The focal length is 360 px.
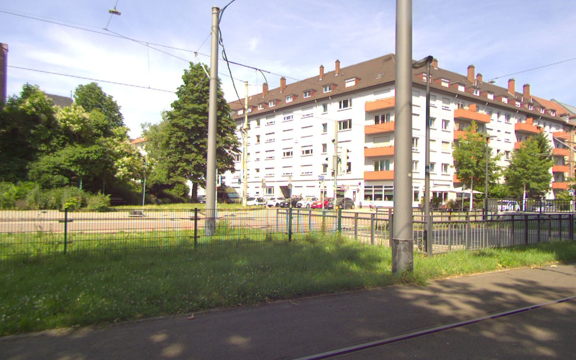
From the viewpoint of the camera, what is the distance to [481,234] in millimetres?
9576

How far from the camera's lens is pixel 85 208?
25655mm

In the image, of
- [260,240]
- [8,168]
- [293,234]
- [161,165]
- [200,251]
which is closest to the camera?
[200,251]

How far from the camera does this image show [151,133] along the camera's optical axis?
5087 cm

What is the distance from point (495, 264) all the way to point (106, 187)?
32.4 m

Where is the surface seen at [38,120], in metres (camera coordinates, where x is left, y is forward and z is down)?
(22.44, 31.72, -5.19)

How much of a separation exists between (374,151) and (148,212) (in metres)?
30.5

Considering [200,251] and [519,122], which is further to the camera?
[519,122]

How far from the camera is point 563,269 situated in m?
7.70

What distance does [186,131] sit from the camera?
39572mm

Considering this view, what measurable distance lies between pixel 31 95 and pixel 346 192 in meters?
37.1

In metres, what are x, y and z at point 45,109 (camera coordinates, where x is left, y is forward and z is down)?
(20.52, 29.90, -5.73)

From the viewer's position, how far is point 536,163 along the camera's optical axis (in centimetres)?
4193

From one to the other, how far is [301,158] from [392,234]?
165ft

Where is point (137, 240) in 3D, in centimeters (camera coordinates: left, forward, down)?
(397, 931, 154)

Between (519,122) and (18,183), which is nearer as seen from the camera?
(18,183)

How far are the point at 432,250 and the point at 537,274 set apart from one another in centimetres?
194

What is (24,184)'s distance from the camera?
26006 millimetres

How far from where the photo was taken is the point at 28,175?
27.9 m

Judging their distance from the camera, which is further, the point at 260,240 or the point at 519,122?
the point at 519,122

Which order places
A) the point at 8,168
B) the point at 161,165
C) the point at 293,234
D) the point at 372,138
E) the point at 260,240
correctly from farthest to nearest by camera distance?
the point at 372,138 → the point at 161,165 → the point at 8,168 → the point at 293,234 → the point at 260,240

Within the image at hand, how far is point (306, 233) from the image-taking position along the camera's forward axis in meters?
10.2

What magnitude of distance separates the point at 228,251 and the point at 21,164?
3064cm
